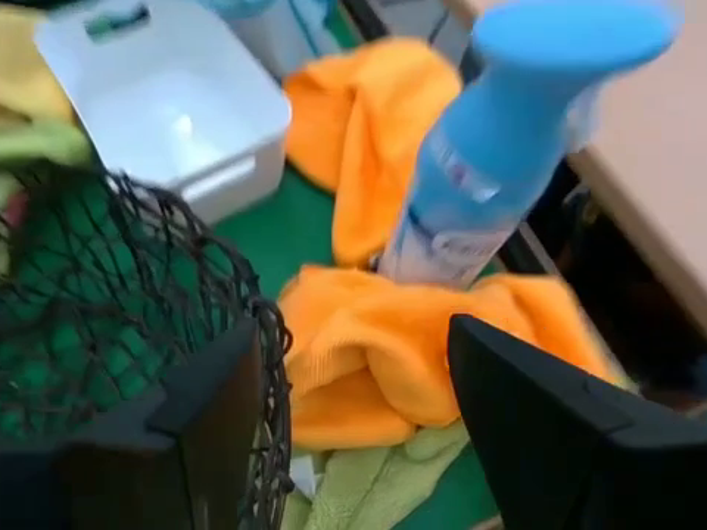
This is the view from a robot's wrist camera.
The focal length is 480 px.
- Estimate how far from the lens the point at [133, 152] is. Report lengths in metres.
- 0.387 m
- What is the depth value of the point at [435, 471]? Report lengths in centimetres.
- 30.0 cm
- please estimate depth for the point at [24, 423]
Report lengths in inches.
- 11.6 in
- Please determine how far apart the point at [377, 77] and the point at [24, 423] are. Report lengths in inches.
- 14.3 in
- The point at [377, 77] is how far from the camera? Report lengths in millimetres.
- 394 mm
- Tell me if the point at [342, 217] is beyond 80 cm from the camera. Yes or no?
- no
